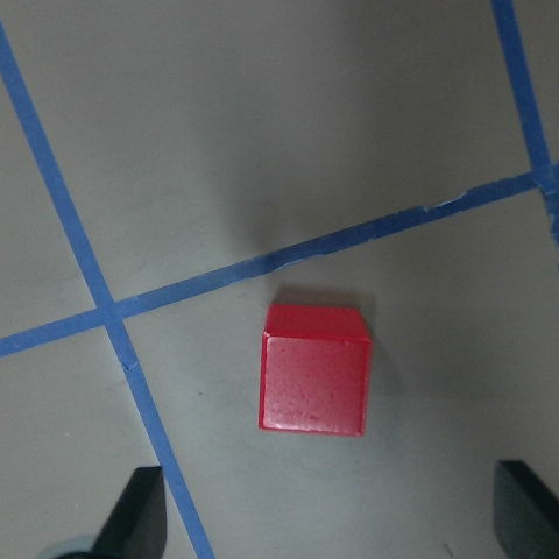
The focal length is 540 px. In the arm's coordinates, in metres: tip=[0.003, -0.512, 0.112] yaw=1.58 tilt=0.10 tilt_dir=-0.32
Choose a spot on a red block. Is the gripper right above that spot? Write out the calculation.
Red block: pixel (316, 346)
Going straight down, the gripper lands at: (317, 372)
Offset right in the image ≈ -0.001 m
Offset up in the image ≈ 0.012 m
Image right, in the arm's axes = (cos(yaw), sin(yaw)) = (cos(1.58), sin(1.58)) = (-0.009, 1.000)
Image up, in the arm's axes = (-sin(yaw), cos(yaw)) = (-1.000, -0.009)
Move = offset right * image right + offset up * image up = -0.001 * (-0.009, 1.000) + 0.012 * (-1.000, -0.009) = (-0.012, -0.001) m
Target = tip + move = (0.003, -0.512) + (-0.012, -0.001) = (-0.009, -0.513) m
Distance to move = sqrt((-0.012)^2 + (-0.001)^2) = 0.012 m
Lined up (within 0.02 m)? 0.012 < 0.02, so yes
